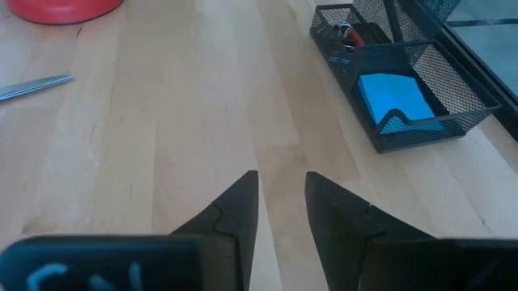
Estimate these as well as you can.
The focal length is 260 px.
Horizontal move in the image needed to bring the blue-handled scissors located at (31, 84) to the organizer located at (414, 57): right.
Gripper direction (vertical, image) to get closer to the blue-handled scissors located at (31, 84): up.
